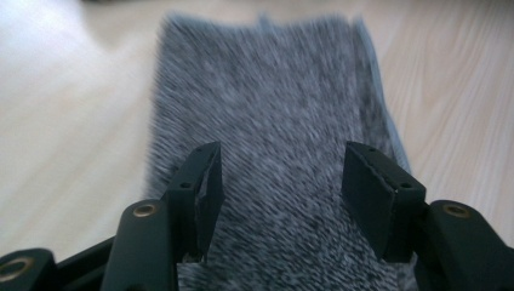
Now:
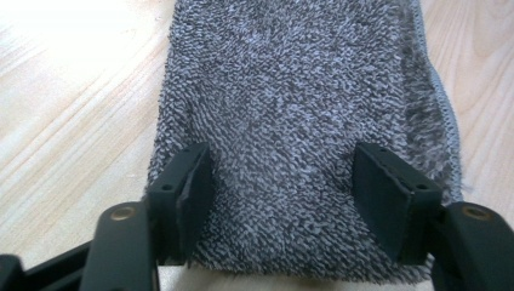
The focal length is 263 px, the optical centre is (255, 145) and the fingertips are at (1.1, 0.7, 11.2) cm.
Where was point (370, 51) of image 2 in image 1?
[332, 103]
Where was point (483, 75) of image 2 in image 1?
[430, 122]
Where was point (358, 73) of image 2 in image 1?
[323, 121]
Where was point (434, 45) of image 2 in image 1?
[388, 94]
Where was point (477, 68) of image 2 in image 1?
[425, 115]
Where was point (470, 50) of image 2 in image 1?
[419, 99]
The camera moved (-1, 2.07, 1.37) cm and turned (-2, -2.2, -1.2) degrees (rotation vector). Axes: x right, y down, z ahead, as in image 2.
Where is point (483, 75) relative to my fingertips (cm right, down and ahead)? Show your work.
Same point in image 1: (430, 122)
Lens distortion: small
With the camera's turn undone = (430, 122) rotated by (2, 2.2, 1.2) degrees = (446, 116)
Disparity in y = 116 - 75 = 41 px
Pixels from centre = 116 - 145 = -29 px
Depth = (focal length · move down - pixels from centre · move ahead) / disparity = (263 · 2.07 - (-29) · 1.37) / 41 = (544.41 - (-39.73)) / 41 = 584.14 / 41 = 14.2 cm
Right of the camera = (x - centre x) · depth / focal length = (483 - 255) · 14.2 / 263 = 12.3 cm
Down from the camera = (y - centre y) · depth / focal length = (75 - 145) · 14.2 / 263 = -3.8 cm
Offset = (right, down, depth) - fingertips = (12.3, -3.8, 14.2) - (1.1, 0.7, 11.2) = (11.2, -4.5, 3.0) cm
Between the fingers? no
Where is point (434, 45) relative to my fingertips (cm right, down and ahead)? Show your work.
Same point in image 1: (388, 94)
Lens distortion: small
With the camera's turn undone = (388, 94) rotated by (2, 2.2, 1.2) degrees = (403, 86)
Disparity in y = 86 - 45 = 41 px
Pixels from centre = 86 - 145 = -59 px
Depth = (focal length · move down - pixels from centre · move ahead) / disparity = (263 · 2.07 - (-59) · 1.37) / 41 = (544.41 - (-80.83)) / 41 = 625.24 / 41 = 15.2 cm
Right of the camera = (x - centre x) · depth / focal length = (434 - 255) · 15.2 / 263 = 10.3 cm
Down from the camera = (y - centre y) · depth / focal length = (45 - 145) · 15.2 / 263 = -5.8 cm
Offset = (right, down, depth) - fingertips = (10.3, -5.8, 15.2) - (1.1, 0.7, 11.2) = (9.2, -6.5, 4.0) cm
Between the fingers? no
